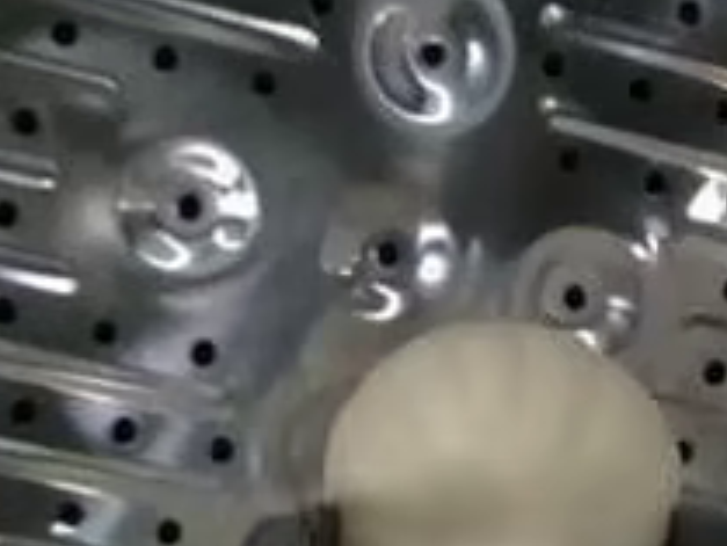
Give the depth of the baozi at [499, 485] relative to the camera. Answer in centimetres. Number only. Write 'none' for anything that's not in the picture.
23.0
